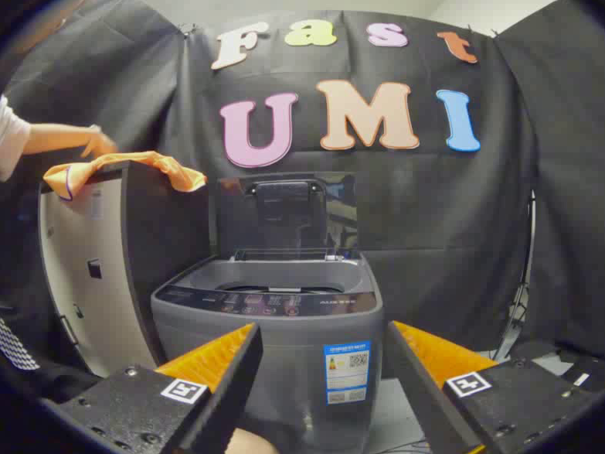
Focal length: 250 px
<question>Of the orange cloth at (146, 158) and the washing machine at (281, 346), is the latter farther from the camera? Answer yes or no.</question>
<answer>no</answer>
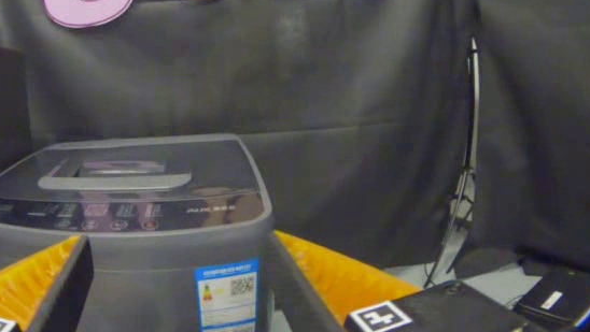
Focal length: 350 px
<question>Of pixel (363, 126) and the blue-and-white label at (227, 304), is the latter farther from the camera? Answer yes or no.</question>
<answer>no</answer>
